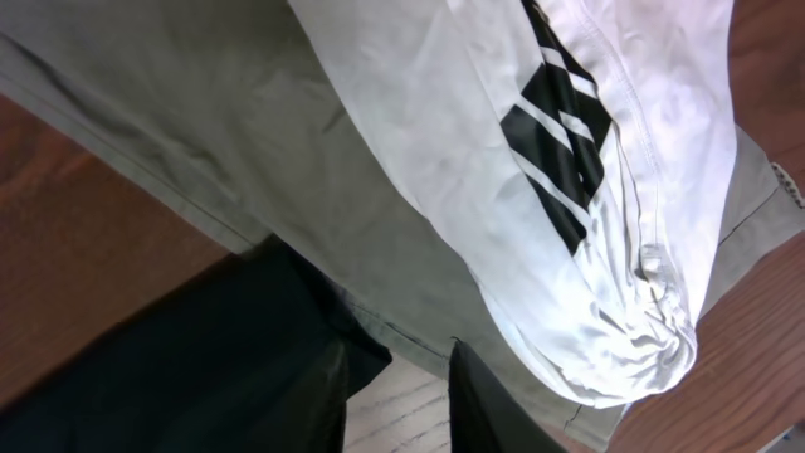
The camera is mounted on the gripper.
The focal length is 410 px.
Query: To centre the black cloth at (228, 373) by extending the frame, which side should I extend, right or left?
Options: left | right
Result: left
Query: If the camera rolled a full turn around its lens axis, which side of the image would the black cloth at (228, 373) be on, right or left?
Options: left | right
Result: left
